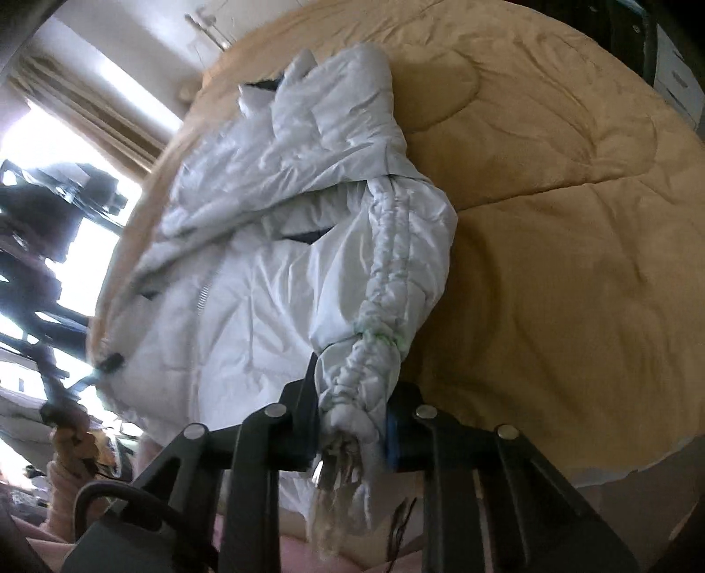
**Question:** Tell me how far into the scene the spot at pixel 192,470 sits, measured from the camera. Report lengths in meters. Roughly is fine. Tell me briefly.
**Answer:** The distance between the lens and the spot at pixel 192,470 is 0.05 m.

**Question:** Find the depth of the spot at pixel 298,330. Report lengths in meters. Roughly is fine. Tell me briefly.
**Answer:** The estimated depth of the spot at pixel 298,330 from the camera is 0.19 m.

**Question:** How far from the camera would you say the spot at pixel 577,324 is (meters)? Roughly is fine. Tell me briefly.
**Answer:** The camera is separated from the spot at pixel 577,324 by 0.14 m.

**Question:** The spot at pixel 203,438 — depth (meters)? Roughly is fine. Tell me briefly.
**Answer:** The spot at pixel 203,438 lies at roughly 0.07 m from the camera.

